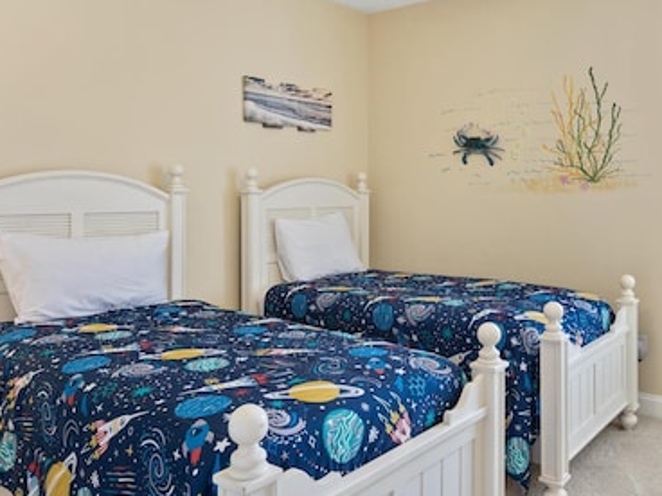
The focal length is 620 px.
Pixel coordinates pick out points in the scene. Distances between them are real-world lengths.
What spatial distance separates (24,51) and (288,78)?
152 cm

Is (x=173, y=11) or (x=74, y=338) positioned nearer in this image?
(x=74, y=338)

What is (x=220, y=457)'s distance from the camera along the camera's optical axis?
1.45 metres

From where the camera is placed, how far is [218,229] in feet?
11.9

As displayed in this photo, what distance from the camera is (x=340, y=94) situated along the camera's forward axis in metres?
4.29

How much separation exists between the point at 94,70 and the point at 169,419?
207 cm

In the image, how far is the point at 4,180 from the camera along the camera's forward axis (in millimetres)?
2757

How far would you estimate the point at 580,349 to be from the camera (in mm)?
2561

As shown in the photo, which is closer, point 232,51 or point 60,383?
point 60,383

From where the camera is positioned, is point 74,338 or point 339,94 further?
point 339,94

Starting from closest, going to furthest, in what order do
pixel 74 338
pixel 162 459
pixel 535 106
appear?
pixel 162 459, pixel 74 338, pixel 535 106

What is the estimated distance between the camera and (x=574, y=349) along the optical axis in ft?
8.23

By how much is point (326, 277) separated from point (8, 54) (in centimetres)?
191

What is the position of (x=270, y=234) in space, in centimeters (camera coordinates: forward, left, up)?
(376, 34, 9)

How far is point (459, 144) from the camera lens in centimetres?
396

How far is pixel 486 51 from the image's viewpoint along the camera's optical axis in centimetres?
377

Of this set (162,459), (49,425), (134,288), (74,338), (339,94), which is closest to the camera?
(162,459)

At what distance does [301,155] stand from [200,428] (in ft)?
8.95

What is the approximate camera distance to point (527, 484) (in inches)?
95.0

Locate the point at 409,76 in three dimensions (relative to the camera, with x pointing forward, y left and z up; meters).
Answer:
(4.22, -0.55, 1.21)

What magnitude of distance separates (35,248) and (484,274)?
2488 millimetres

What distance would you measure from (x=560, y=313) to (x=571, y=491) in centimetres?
77

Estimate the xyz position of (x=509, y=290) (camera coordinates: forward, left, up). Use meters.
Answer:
(3.15, -0.93, -0.22)
